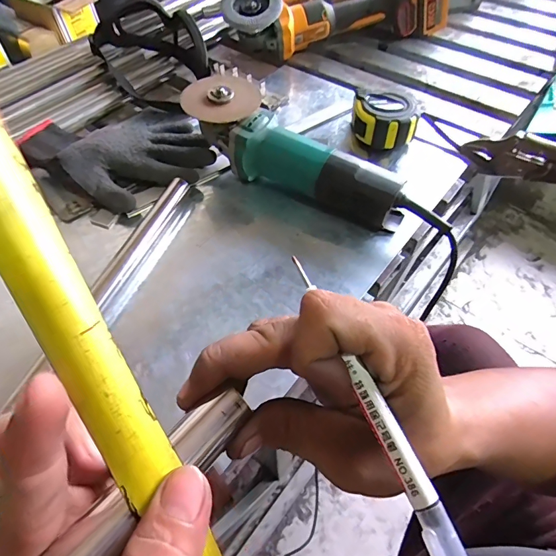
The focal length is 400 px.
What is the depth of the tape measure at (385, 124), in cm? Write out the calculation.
Edge pixels: (351, 118), (419, 118)
Real size ~ 9.0 cm
Size in pixels = 419 - 351 = 68 px
Distance = focal length * real size / size in pixels = 400 * 9.0 / 68 = 52.9 cm
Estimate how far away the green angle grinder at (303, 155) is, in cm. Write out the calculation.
Edge pixels: (184, 90), (397, 227)
Real size ~ 29.4 cm
Size in pixels = sqrt((397 - 184)**2 + (227 - 90)**2) = 253 px
Distance = focal length * real size / size in pixels = 400 * 29.4 / 253 = 46.5 cm
